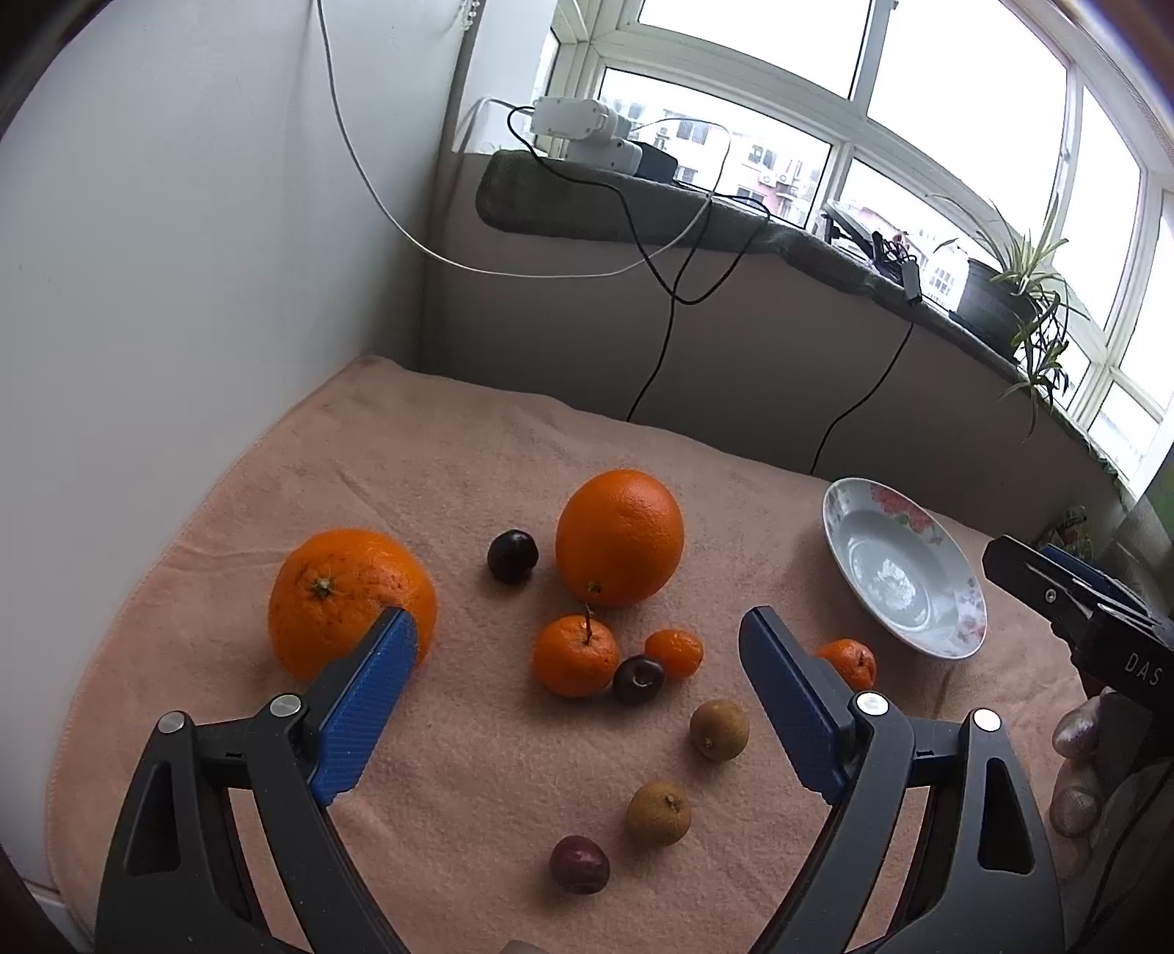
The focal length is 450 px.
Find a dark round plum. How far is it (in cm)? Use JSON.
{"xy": [511, 558], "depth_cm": 22.2}
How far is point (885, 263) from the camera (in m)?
0.465
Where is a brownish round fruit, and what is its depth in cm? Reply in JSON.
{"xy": [719, 726], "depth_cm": 16.6}
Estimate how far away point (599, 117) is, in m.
0.336
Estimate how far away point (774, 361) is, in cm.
45.1
